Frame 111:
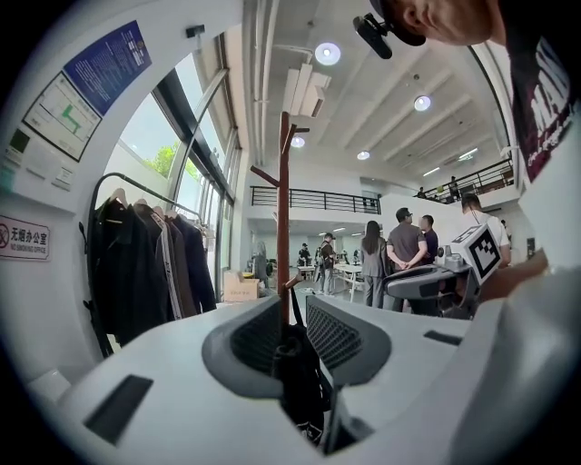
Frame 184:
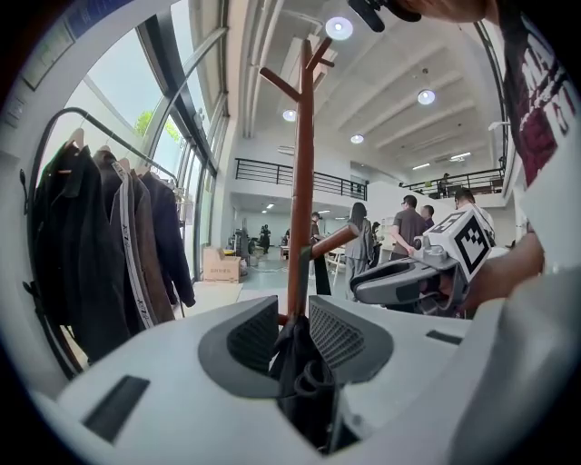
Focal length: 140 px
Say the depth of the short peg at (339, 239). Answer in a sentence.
The depth at the short peg at (339, 239) is 0.14m.
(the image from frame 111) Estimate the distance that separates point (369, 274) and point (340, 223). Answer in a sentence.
The actual distance between point (369, 274) and point (340, 223) is close to 3.76m.
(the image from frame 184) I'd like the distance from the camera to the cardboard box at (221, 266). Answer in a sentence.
Seen from the camera, the cardboard box at (221, 266) lies at a depth of 2.45m.
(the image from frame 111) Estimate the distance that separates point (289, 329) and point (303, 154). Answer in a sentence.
distance from point (289, 329) to point (303, 154) is roughly 6.23m
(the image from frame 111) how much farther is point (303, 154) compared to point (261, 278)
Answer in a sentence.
Along the optical axis, point (303, 154) lies beyond point (261, 278) by 1.76m.
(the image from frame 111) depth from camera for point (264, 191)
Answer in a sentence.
Seen from the camera, point (264, 191) lies at a depth of 5.23m.
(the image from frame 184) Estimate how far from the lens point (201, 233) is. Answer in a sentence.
Point (201, 233) is at a depth of 2.75m.
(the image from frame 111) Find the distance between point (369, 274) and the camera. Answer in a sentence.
Relative to the camera, point (369, 274) sits at a depth of 1.89m.
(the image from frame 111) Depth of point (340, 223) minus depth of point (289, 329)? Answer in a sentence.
Point (340, 223) sits deeper in the scene than point (289, 329), by 5.15m.
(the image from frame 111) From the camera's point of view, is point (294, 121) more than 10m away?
No
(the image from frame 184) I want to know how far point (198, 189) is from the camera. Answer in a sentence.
From the lens, point (198, 189) is about 2.29m away.
